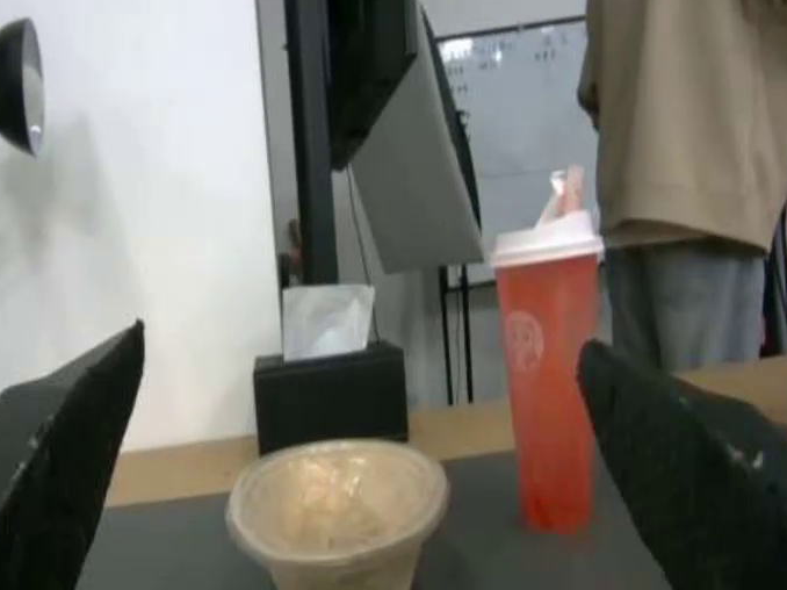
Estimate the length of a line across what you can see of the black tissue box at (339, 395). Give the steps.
True span ≈ 19.3 cm
Edges: (256, 403), (405, 390)
Span in the image = √((405 - 256)² + (403 - 390)²) = 150 px
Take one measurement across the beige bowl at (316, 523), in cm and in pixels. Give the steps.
True span ≈ 13.6 cm
Edges: (233, 490), (415, 563)
Span in the image = √((415 - 233)² + (563 - 490)²) = 196 px
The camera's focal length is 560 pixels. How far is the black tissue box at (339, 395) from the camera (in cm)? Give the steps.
Depth = focal length × true span / span in the image = 560 × 19.3 / 150 = 72.1 cm
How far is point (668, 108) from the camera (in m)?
1.095
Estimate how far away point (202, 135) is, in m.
0.851
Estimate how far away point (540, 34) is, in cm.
257.9
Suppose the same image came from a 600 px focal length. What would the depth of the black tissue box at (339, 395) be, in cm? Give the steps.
Depth = focal length × true span / span in the image = 600 × 19.3 / 150 = 77.2 cm
